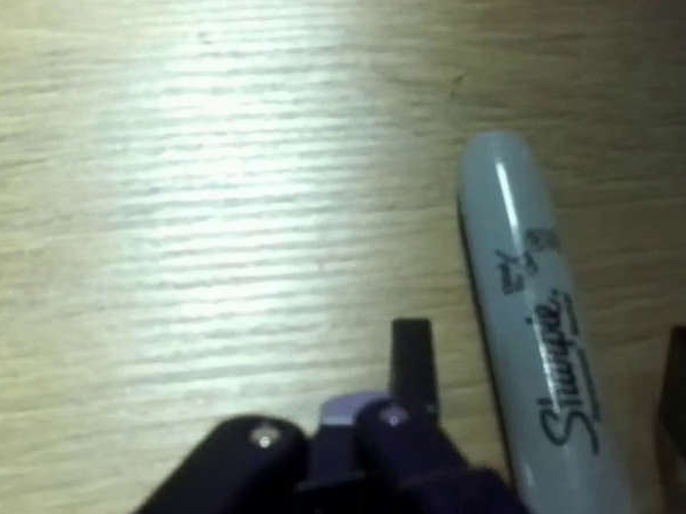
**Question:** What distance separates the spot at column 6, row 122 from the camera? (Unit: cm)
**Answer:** 19.4 cm

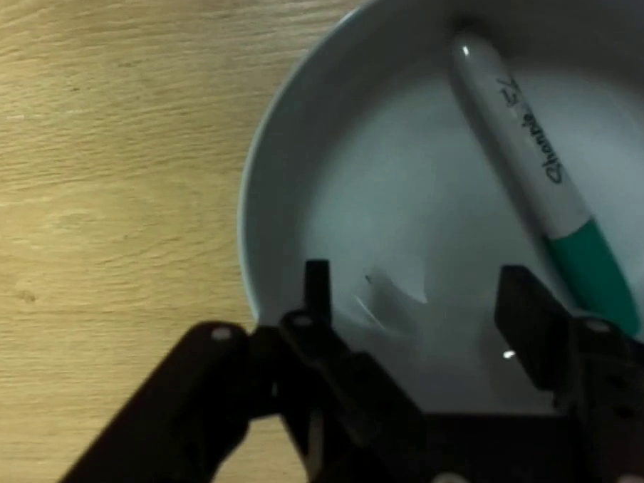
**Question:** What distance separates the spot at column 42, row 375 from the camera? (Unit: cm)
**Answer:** 29.7 cm

